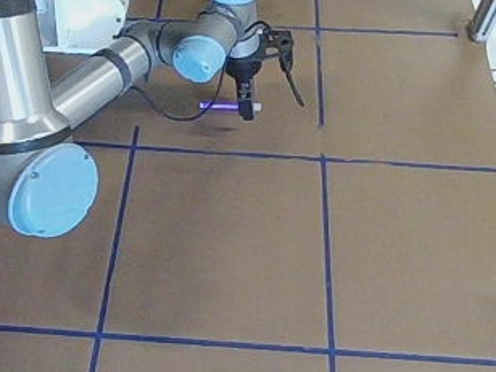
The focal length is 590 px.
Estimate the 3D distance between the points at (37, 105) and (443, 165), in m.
0.876
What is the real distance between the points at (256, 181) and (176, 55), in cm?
35.4
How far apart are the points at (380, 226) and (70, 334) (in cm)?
61.0
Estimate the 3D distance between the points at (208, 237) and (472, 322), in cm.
49.0
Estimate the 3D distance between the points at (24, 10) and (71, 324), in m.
0.584
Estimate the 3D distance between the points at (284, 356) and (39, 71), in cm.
62.3
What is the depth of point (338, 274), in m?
1.087
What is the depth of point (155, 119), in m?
1.298
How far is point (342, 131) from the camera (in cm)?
128.1
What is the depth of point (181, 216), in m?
1.156
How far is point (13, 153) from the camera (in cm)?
67.4
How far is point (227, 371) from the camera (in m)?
0.988
